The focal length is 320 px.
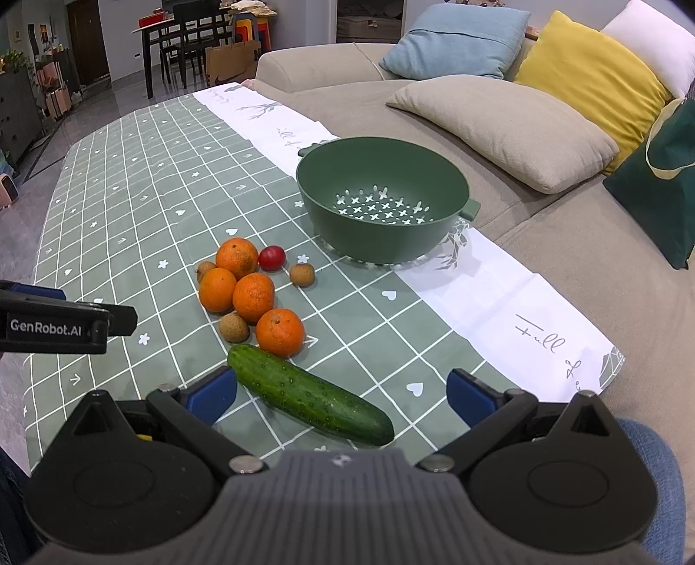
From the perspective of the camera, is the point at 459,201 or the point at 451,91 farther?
the point at 451,91

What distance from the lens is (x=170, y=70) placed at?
8.918ft

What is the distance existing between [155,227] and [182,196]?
0.07 metres

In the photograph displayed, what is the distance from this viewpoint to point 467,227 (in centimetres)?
41.9

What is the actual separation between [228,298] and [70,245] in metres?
0.35

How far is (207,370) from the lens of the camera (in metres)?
0.28

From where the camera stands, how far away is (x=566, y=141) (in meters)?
0.46

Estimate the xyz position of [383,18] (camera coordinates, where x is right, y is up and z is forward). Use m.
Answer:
(0.461, 3.050, 2.643)

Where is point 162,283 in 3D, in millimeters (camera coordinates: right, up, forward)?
(-209, 11, 340)

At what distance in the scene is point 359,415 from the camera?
0.23m

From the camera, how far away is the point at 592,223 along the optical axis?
43.4cm

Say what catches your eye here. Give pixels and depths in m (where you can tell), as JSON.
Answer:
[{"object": "dark green bag", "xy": [660, 183]}, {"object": "cucumber", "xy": [309, 396], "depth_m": 0.233}, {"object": "green checked tablecloth", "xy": [130, 196], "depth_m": 0.459}, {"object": "green colander", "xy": [382, 198], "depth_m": 0.445}, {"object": "cherry tomato", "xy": [272, 257], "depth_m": 0.343}]

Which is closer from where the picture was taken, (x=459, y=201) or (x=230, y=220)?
(x=459, y=201)

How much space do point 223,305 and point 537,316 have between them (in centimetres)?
33.4

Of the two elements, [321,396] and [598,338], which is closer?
[321,396]

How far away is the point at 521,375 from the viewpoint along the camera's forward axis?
271 millimetres

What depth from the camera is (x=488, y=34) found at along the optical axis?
27.64 inches

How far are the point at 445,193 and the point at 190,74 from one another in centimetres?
363.5
